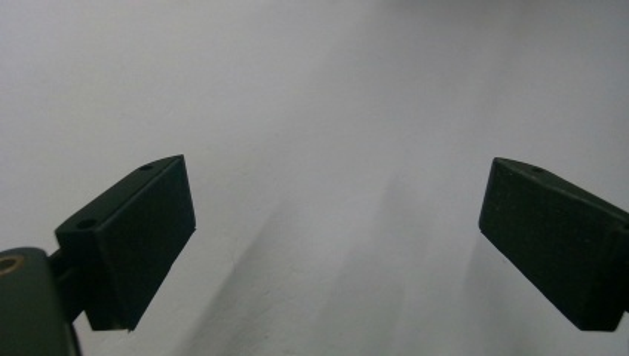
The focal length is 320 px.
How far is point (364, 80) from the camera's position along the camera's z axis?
183 millimetres

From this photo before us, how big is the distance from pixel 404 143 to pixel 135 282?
0.418 feet

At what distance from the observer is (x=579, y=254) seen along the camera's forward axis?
0.212ft

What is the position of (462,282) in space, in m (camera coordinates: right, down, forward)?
(0.056, 0.039, 0.121)

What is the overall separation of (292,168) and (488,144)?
96 millimetres

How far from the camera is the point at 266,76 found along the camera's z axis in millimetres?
187

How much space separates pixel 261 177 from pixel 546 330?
0.406 ft

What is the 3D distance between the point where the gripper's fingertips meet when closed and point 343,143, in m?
0.051

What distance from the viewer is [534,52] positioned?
0.194 metres

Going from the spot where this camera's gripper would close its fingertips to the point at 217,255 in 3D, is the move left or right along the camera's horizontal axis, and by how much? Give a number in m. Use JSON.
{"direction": "left", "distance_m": 0.049}

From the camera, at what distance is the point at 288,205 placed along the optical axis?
0.141 metres

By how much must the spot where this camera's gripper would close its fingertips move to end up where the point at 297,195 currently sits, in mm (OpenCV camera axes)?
(-18, 6, 32)

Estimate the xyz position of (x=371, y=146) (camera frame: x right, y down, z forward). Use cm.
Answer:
(2.8, -1.6, 15.7)

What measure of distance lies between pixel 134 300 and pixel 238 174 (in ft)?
0.279

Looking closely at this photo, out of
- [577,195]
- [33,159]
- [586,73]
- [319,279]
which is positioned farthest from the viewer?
[586,73]

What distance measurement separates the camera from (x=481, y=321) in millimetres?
113

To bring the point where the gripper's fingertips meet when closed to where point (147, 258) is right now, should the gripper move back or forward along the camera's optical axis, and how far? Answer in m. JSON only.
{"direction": "back", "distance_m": 0.036}

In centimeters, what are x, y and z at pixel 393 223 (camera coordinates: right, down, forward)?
(3.3, 1.9, 13.5)

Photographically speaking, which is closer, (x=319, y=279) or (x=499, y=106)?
(x=319, y=279)

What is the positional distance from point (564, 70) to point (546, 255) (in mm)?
167

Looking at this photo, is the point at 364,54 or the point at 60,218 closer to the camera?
the point at 60,218

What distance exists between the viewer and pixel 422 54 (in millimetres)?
195

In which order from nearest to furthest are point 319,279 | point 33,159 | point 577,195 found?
point 577,195, point 319,279, point 33,159

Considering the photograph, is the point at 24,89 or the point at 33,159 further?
the point at 24,89

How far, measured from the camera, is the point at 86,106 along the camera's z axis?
0.178 metres

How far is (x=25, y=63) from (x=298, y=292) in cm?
22.3

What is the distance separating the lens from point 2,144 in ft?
0.537
